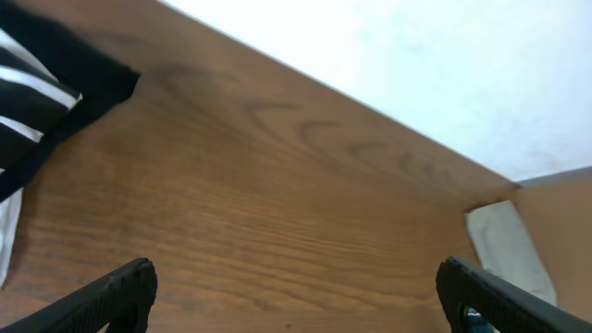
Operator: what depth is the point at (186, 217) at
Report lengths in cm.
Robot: Around 32.2 cm.
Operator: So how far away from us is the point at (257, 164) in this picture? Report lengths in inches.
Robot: Estimated at 15.5 in.
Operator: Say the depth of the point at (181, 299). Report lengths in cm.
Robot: Depth: 29.8 cm.
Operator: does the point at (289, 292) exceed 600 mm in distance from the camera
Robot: no
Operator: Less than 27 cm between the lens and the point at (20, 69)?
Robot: yes
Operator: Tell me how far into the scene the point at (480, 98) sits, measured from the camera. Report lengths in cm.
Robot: Approximately 54.1 cm.
